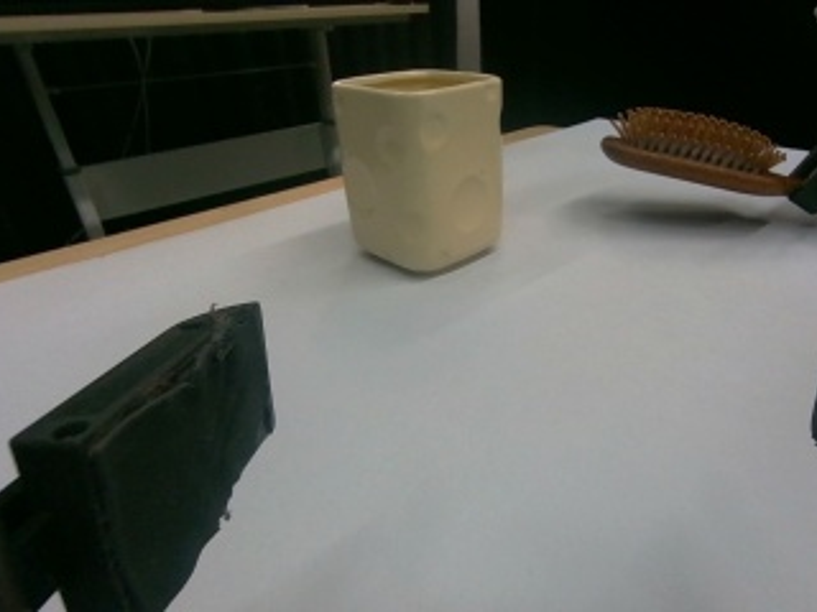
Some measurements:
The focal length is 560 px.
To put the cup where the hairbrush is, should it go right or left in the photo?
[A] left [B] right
[B] right
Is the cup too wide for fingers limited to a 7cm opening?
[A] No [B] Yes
[B] Yes
